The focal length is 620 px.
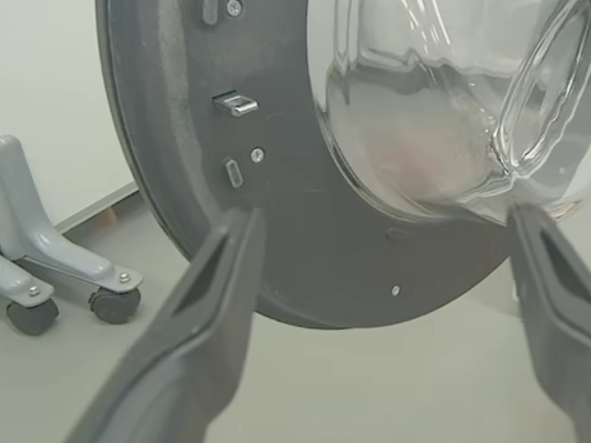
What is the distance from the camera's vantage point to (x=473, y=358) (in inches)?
25.82

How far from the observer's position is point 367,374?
0.65m

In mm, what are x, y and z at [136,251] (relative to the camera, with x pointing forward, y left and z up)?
(791, 187, -34)

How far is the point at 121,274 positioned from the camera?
730 mm

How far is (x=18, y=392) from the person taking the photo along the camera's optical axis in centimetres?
62.7

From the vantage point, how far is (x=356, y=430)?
23.34 inches

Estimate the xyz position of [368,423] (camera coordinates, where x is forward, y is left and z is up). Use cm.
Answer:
(59.9, -7.1, -18.8)

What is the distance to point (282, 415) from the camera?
1.992ft

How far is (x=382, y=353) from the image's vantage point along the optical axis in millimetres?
665

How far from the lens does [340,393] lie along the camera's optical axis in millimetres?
625

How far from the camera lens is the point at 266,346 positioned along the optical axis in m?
0.68
